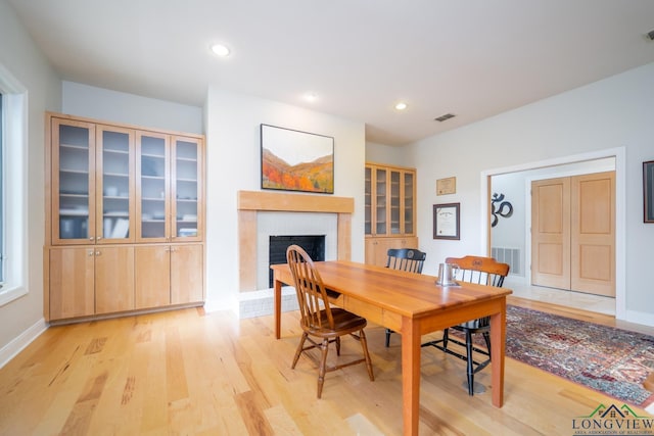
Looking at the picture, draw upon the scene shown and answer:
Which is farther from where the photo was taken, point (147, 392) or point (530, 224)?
point (530, 224)

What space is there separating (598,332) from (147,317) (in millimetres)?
4833

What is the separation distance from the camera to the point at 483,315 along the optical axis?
5.04ft

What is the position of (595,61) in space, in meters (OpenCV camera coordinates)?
(2.77, -1.61, 2.85)

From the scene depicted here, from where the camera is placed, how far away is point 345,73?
10.1 feet

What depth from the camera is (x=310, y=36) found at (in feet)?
8.16

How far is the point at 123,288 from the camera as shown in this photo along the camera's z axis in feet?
10.3

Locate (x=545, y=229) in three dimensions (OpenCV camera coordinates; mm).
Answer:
(3858, 199, 4879)

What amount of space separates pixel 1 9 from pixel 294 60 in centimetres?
223

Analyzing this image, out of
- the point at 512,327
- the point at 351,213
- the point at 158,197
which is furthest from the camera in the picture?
the point at 351,213

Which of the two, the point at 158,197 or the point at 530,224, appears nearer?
the point at 158,197

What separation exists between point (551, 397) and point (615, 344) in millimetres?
1391

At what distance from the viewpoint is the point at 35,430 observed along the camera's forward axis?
1.44 meters

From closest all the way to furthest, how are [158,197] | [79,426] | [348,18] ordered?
[79,426], [348,18], [158,197]

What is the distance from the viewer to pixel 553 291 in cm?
452

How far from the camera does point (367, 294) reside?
1.53 metres

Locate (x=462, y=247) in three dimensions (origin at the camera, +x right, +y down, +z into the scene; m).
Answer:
(2.30, 0.50, 4.70)

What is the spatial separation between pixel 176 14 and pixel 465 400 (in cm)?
351

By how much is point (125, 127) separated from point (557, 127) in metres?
5.36

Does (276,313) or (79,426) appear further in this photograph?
(276,313)

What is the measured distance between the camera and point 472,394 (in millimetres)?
1754

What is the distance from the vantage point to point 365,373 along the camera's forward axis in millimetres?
2008

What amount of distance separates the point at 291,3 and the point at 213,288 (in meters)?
3.05
